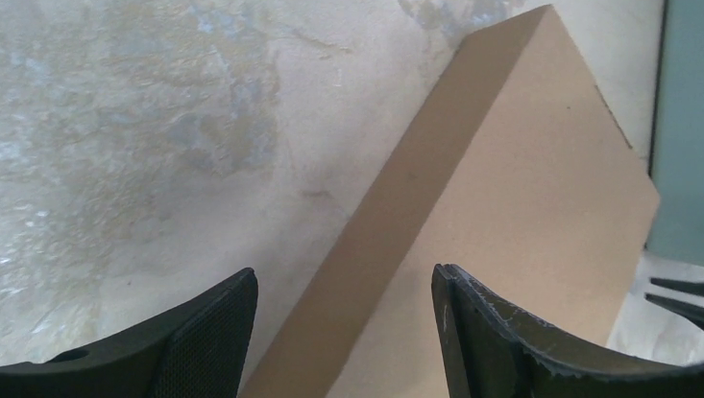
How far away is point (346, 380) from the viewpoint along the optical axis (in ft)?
0.53

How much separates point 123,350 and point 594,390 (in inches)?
3.08

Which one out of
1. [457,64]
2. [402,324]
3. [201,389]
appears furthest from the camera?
[457,64]

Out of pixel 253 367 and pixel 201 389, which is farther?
pixel 253 367

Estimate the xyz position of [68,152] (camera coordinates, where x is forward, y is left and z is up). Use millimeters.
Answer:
(165, 110, 18)

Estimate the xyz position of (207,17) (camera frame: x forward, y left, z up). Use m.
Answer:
(0.190, 0.065, 0.082)

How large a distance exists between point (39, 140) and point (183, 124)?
52 mm

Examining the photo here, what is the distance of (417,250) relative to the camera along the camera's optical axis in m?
0.18

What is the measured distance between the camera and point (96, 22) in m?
0.17

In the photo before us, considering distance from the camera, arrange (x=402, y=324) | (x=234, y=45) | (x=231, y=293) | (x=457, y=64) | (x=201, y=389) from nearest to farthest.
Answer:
(x=201, y=389) < (x=231, y=293) < (x=402, y=324) < (x=234, y=45) < (x=457, y=64)

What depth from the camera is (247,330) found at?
5.44 inches

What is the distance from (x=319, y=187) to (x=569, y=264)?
0.15 m

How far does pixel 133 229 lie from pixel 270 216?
0.06m

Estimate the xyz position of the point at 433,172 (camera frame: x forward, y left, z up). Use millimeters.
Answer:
(199, -40, 13)

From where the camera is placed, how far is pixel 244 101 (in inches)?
7.84

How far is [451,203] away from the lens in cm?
18.6

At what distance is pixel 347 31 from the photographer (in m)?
0.23

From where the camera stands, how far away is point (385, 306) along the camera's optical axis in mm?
169

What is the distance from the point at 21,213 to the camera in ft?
0.52

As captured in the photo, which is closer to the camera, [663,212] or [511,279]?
[511,279]

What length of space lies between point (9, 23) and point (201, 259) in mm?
112

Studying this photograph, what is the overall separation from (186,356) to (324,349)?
9.1cm
